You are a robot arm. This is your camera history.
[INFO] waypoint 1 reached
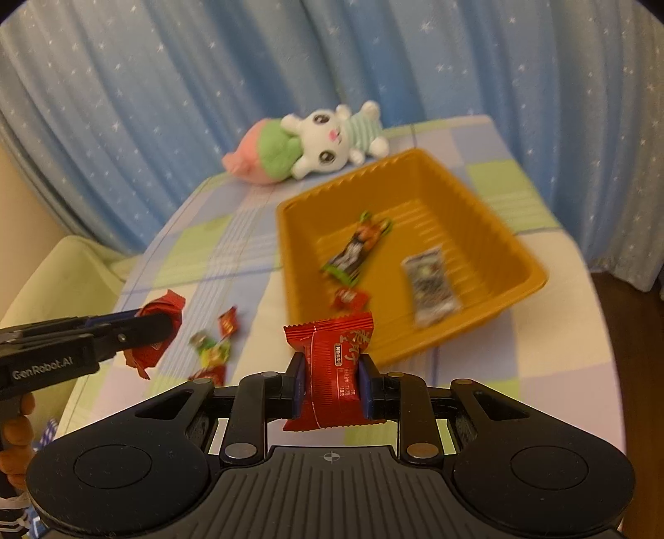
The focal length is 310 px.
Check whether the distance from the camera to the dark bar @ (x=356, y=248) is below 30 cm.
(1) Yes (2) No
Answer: (2) No
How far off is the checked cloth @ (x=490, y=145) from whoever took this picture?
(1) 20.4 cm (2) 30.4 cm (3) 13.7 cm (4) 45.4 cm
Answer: (4) 45.4 cm
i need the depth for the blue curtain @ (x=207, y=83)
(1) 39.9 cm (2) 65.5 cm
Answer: (2) 65.5 cm
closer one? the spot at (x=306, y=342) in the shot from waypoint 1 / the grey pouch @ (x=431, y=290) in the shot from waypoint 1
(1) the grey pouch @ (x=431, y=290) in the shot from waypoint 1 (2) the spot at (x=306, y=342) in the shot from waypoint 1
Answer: (2) the spot at (x=306, y=342) in the shot from waypoint 1
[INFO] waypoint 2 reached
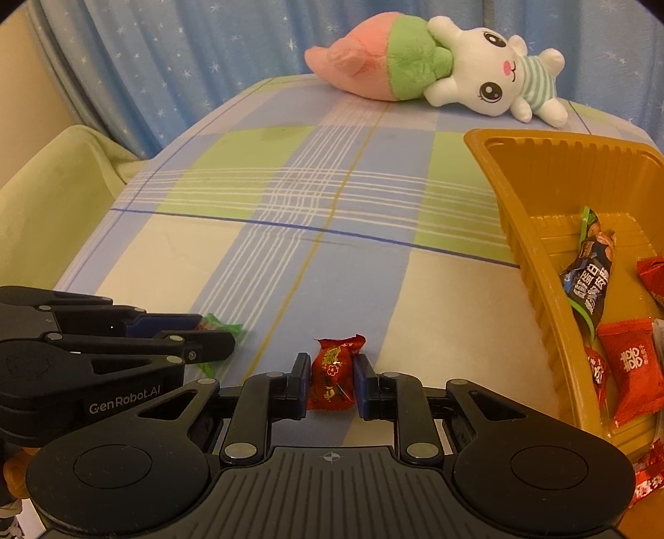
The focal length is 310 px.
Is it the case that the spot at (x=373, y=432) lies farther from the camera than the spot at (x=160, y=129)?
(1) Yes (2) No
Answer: (2) No
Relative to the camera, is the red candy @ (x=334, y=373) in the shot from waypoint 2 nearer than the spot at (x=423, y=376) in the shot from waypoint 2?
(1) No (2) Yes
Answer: (2) Yes
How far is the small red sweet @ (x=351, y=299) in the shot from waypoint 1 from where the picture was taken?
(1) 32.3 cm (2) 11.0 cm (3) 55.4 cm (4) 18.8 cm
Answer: (1) 32.3 cm
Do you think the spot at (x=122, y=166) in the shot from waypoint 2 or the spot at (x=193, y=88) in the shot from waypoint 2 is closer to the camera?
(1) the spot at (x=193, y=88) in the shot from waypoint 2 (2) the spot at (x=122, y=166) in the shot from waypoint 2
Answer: (1) the spot at (x=193, y=88) in the shot from waypoint 2
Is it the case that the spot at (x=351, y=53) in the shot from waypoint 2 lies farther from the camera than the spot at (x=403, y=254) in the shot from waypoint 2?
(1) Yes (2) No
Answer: (1) Yes
